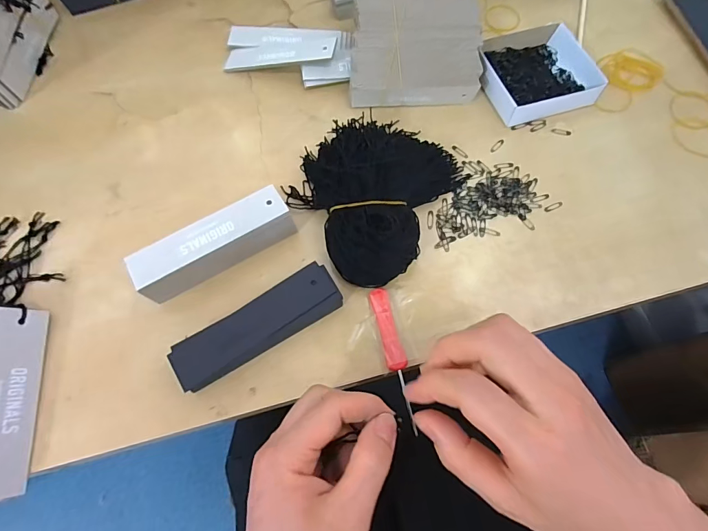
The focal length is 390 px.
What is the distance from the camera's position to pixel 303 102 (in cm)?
40.7

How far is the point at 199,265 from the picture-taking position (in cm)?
31.8

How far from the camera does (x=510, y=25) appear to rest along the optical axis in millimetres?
451

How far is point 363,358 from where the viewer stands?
30.1 centimetres

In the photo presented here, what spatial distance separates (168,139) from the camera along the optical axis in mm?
393

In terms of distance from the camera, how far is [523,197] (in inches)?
13.90

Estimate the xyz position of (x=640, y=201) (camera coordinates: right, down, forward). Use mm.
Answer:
(275, -61, 358)

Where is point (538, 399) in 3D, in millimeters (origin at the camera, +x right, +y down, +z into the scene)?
(88, 64, 183)

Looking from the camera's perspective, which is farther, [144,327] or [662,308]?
[662,308]

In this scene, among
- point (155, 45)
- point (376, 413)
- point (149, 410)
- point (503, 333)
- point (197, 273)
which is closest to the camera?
point (503, 333)

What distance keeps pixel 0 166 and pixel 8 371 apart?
0.217m

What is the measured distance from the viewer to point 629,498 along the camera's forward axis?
0.605 ft

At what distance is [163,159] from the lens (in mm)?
382

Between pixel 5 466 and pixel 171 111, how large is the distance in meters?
0.331

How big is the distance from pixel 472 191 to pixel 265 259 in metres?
0.200

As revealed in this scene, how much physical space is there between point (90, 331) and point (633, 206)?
1.599ft

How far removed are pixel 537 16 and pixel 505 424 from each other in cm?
49.5

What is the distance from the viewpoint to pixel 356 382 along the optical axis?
0.299 metres

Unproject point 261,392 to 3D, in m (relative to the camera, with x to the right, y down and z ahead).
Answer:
(-0.069, 0.095, 0.294)

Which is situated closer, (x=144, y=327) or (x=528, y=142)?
(x=144, y=327)

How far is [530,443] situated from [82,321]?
13.02 inches

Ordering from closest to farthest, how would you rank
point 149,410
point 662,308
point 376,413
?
point 376,413
point 149,410
point 662,308

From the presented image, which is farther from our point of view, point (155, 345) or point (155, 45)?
point (155, 45)
